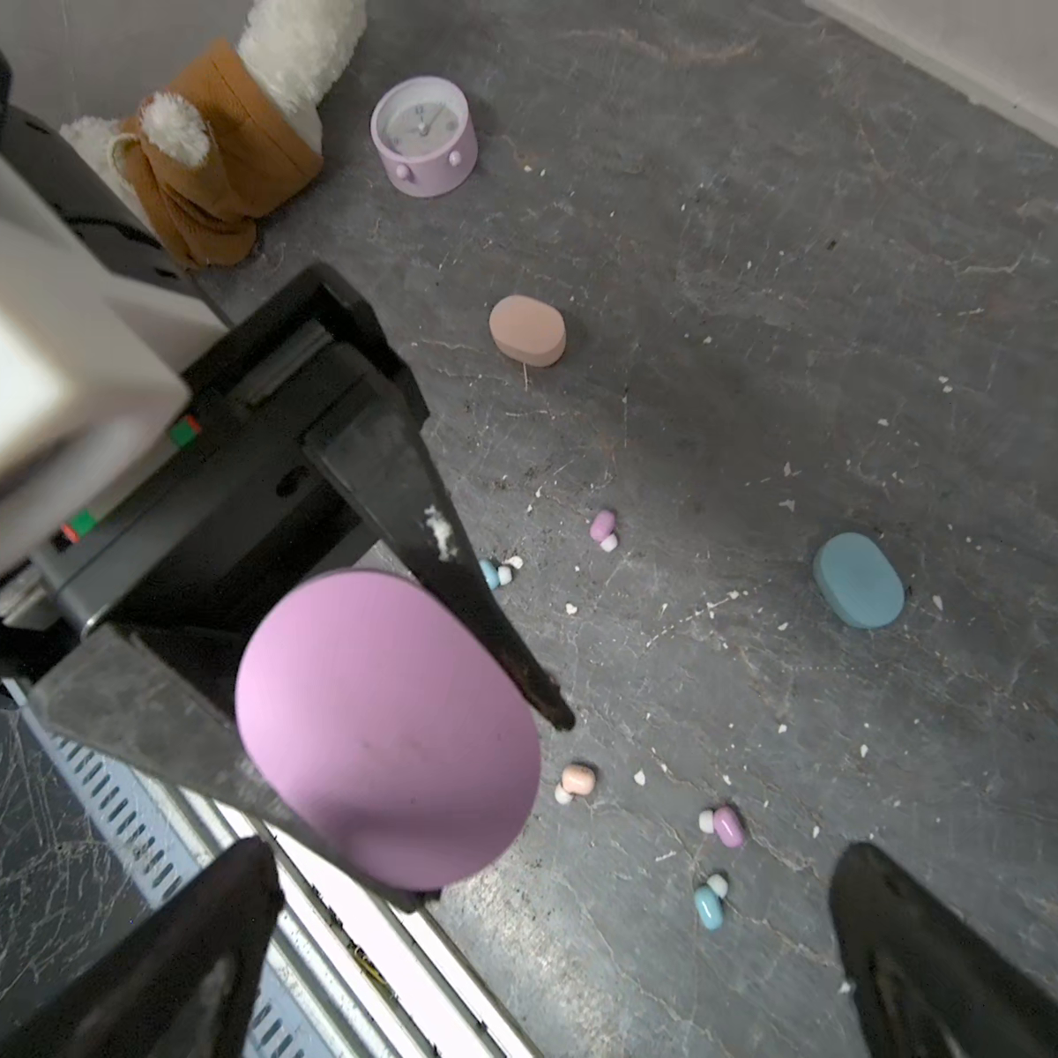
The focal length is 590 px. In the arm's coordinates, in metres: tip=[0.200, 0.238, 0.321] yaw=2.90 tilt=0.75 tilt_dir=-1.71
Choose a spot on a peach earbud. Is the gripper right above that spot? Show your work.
Peach earbud: at (577, 781)
Where the gripper would land: (594, 750)
Gap right in the image ≈ -0.012 m
Gap up in the image ≈ -0.017 m
Image right, in the arm's axes = (cos(yaw), sin(yaw)) = (cos(2.90), sin(2.90)) = (-0.971, 0.239)
Image up, in the arm's axes = (-sin(yaw), cos(yaw)) = (-0.239, -0.971)
Move = gap right * image right + gap up * image up = -0.012 * (-0.971, 0.239) + (-0.017) * (-0.239, -0.971) = (0.016, 0.014) m
New position = tip + move = (0.200, 0.238) + (0.016, 0.014) = (0.216, 0.252) m
Distance to move = sqrt(0.016^2 + 0.014^2) = 0.021 m
Lined up (within 0.02 m)? 0.021 >= 0.02, so no
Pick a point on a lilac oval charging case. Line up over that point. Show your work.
Lilac oval charging case: at (389, 733)
Where the gripper would land: (594, 750)
Gap right in the image ≈ -0.029 m
Gap up in the image ≈ 0.020 m
Image right, in the arm's axes = (cos(yaw), sin(yaw)) = (cos(2.90), sin(2.90)) = (-0.971, 0.239)
Image up, in the arm's axes = (-sin(yaw), cos(yaw)) = (-0.239, -0.971)
Move = gap right * image right + gap up * image up = -0.029 * (-0.971, 0.239) + 0.020 * (-0.239, -0.971) = (0.023, -0.026) m
New position = tip + move = (0.200, 0.238) + (0.023, -0.026) = (0.223, 0.212) m
Distance to move = sqrt(0.023^2 + (-0.026)^2) = 0.035 m
Lined up before the move (within 0.02 m)? 0.035 >= 0.02, so no
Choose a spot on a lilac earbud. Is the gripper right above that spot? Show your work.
Lilac earbud: at (603, 530)
Where the gripper would land: (594, 750)
Gap right in the image ≈ 0.008 m
Gap up in the image ≈ 0.137 m
Image right, in the arm's axes = (cos(yaw), sin(yaw)) = (cos(2.90), sin(2.90)) = (-0.971, 0.239)
Image up, in the arm's axes = (-sin(yaw), cos(yaw)) = (-0.239, -0.971)
Move = gap right * image right + gap up * image up = 0.008 * (-0.971, 0.239) + 0.137 * (-0.239, -0.971) = (-0.041, -0.131) m
New position = tip + move = (0.200, 0.238) + (-0.041, -0.131) = (0.159, 0.107) m
Distance to move = sqrt((-0.041)^2 + (-0.131)^2) = 0.137 m
Lined up (within 0.02 m)? 0.137 >= 0.02, so no
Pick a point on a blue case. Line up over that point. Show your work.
Blue case: at (856, 580)
Where the gripper would land: (594, 750)
Gap right in the image ≈ 0.170 m
Gap up in the image ≈ 0.097 m
Image right, in the arm's axes = (cos(yaw), sin(yaw)) = (cos(2.90), sin(2.90)) = (-0.971, 0.239)
Image up, in the arm's axes = (-sin(yaw), cos(yaw)) = (-0.239, -0.971)
Move = gap right * image right + gap up * image up = 0.170 * (-0.971, 0.239) + 0.097 * (-0.239, -0.971) = (-0.188, -0.054) m
New position = tip + move = (0.200, 0.238) + (-0.188, -0.054) = (0.012, 0.184) m
Distance to move = sqrt((-0.188)^2 + (-0.054)^2) = 0.196 m
Lined up before the move (within 0.02 m)? 0.196 >= 0.02, so no
